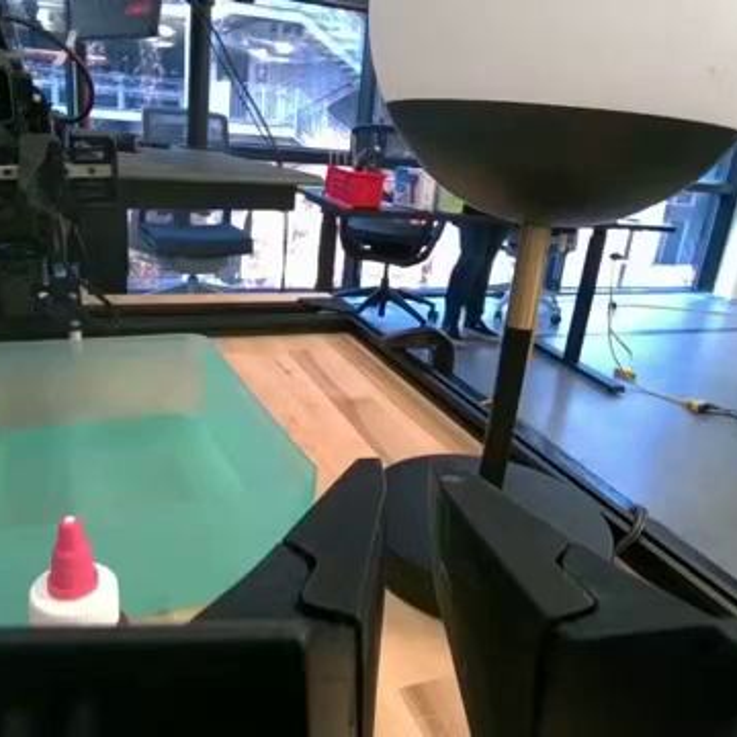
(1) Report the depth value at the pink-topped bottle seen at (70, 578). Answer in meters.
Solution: 0.21 meters from the camera.
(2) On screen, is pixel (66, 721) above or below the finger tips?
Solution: Pixel (66, 721) appears below the finger tips in the picture.
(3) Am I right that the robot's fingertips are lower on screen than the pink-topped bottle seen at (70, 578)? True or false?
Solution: False.
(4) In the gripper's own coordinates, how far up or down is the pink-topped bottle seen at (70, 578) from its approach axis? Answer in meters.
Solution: The gripper should go 0.08 meters down.
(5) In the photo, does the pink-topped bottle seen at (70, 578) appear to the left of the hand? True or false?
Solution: true
